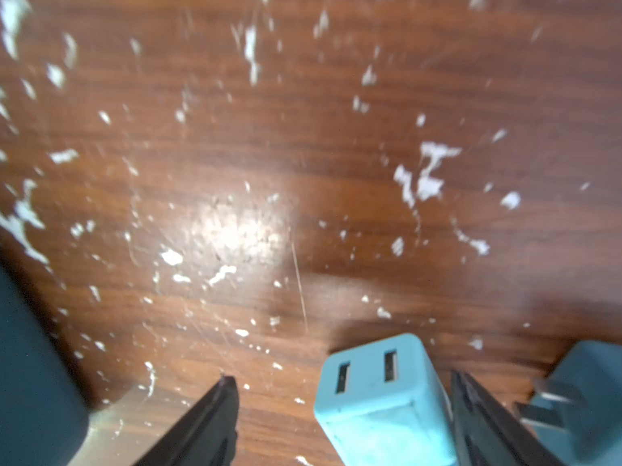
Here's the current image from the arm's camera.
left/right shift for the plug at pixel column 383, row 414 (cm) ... 1.5 right
